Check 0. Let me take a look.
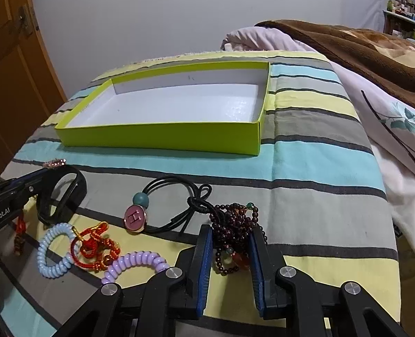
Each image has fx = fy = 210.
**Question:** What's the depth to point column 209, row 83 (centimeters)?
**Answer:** 29.5 cm

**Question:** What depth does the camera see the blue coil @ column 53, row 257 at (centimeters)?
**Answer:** 14.1 cm

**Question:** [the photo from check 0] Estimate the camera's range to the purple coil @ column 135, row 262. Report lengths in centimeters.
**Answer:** 12.8 cm

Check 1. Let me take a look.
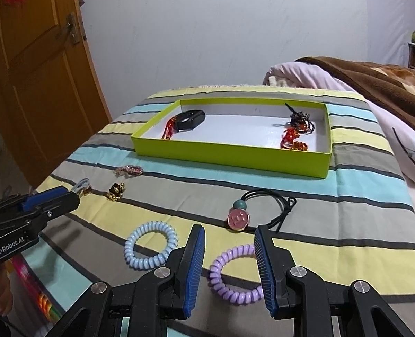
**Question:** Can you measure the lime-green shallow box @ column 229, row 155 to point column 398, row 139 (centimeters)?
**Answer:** 37.6 cm

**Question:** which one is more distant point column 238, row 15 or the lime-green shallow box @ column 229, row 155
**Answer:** Point column 238, row 15

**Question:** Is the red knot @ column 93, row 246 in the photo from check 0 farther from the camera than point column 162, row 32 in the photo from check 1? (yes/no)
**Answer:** No

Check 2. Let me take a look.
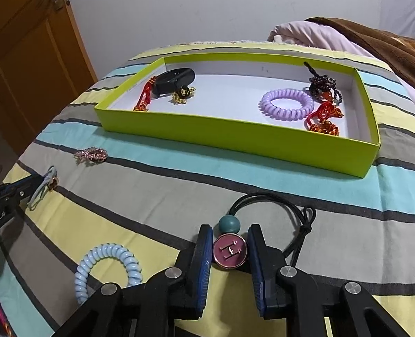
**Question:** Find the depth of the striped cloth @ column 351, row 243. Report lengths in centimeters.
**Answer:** 10.2 cm

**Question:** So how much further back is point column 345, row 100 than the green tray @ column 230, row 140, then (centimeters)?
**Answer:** 3.2 cm

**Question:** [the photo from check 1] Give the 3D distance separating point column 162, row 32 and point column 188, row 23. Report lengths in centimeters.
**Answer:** 17.5 cm

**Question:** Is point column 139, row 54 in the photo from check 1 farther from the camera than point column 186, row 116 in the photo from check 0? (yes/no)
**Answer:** Yes

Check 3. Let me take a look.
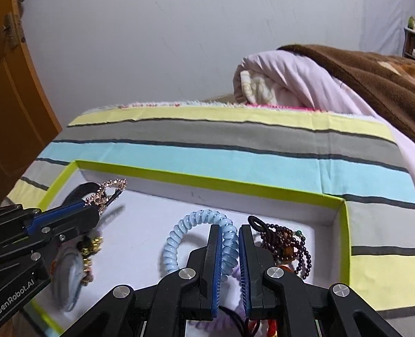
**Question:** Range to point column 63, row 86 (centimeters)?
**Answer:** 99.2 cm

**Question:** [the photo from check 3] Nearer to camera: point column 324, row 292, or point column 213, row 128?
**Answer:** Point column 324, row 292

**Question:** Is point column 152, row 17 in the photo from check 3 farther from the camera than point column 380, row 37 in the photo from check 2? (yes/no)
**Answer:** Yes

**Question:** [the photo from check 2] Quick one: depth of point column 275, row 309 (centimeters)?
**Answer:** 6.0 cm

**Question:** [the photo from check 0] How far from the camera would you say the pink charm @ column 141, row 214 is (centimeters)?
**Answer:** 14.7 cm

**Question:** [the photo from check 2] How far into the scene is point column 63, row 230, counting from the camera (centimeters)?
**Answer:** 15.1 cm

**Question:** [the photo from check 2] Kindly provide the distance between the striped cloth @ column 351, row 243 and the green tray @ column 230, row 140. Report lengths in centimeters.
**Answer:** 11.4 cm

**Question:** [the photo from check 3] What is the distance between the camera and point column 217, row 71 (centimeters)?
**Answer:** 115.2 cm

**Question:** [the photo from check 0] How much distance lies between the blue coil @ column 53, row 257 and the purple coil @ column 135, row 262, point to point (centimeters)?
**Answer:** 9.2 cm

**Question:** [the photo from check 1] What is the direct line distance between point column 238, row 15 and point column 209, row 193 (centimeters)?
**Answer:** 133.0 cm

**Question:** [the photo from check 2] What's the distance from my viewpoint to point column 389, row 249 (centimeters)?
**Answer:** 9.0 cm

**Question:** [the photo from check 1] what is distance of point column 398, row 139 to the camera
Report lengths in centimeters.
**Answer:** 30.9 cm

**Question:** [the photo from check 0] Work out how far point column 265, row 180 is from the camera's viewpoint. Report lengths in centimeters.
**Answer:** 15.9 cm

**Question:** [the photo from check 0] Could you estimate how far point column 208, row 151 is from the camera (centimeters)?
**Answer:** 19.3 cm

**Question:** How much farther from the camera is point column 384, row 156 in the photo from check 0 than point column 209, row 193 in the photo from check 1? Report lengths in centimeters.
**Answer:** 4.7 cm

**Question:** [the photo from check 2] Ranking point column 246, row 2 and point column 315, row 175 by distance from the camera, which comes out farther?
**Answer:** Point column 246, row 2

